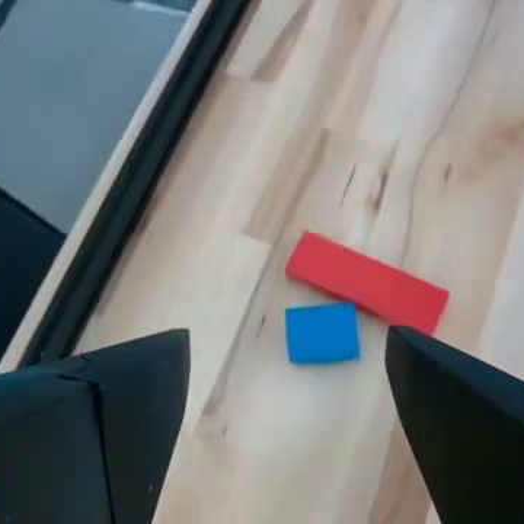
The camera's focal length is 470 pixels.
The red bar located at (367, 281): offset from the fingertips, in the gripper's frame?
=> 6.1 centimeters right / 4.5 centimeters down / 15.6 centimeters forward
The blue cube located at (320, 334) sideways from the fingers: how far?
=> 3.2 centimeters right
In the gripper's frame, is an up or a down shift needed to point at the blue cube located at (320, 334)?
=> Down
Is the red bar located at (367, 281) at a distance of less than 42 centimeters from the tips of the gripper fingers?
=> Yes
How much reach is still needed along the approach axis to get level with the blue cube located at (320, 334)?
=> About 13.6 centimeters
